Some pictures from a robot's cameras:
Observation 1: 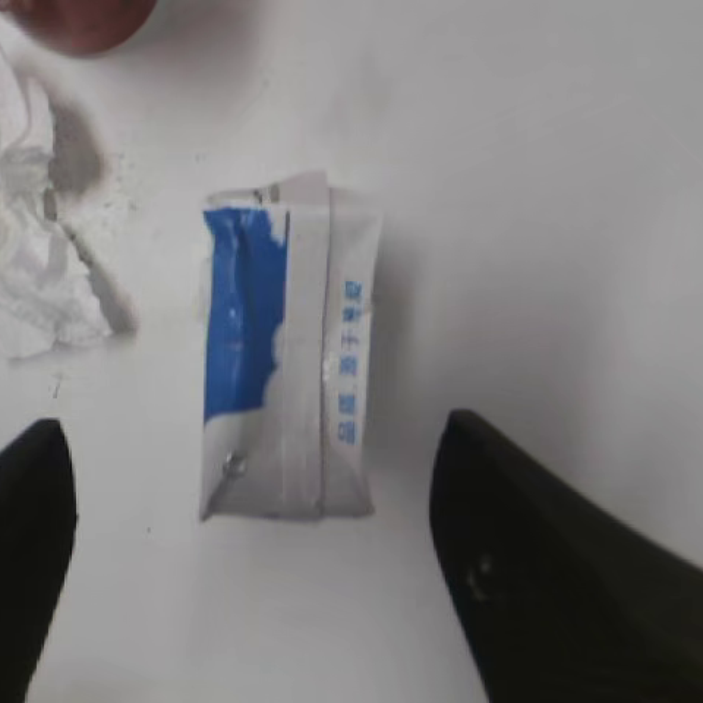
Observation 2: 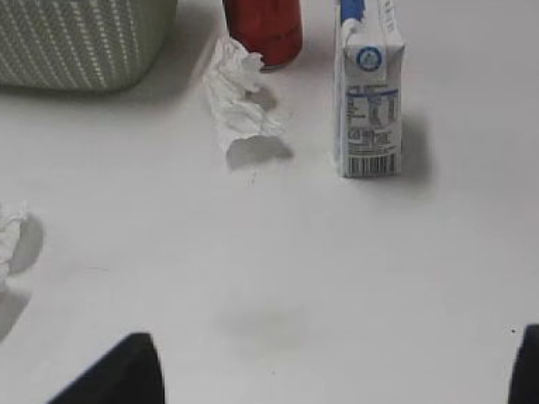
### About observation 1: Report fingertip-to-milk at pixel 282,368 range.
Approx. 2.8 cm.

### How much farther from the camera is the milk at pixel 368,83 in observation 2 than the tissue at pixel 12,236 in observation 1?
17.3 cm.

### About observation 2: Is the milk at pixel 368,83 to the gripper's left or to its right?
Right.

